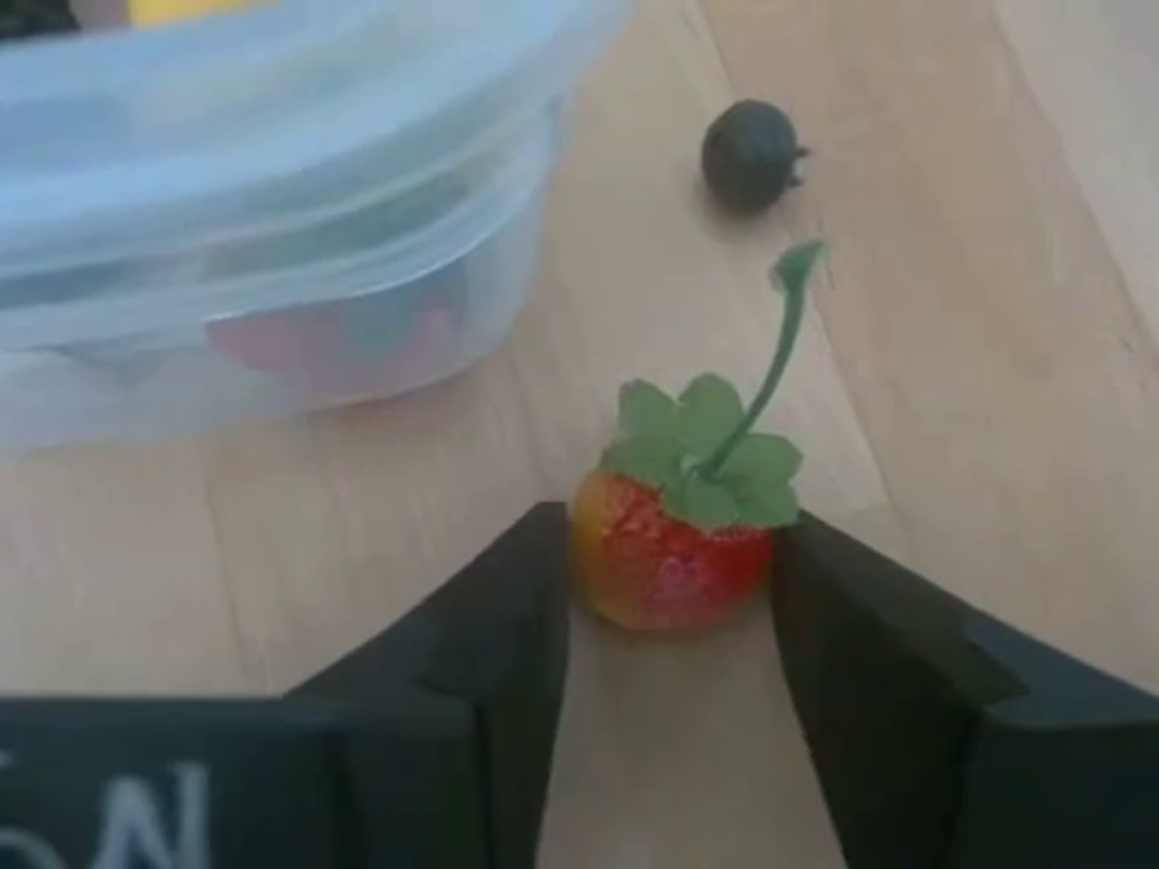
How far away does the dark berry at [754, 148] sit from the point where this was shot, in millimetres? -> 119 mm.
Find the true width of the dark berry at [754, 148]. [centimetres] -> 1.6 cm.
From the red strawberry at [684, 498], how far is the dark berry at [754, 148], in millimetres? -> 58 mm.
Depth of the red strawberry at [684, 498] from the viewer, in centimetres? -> 9.7 cm.
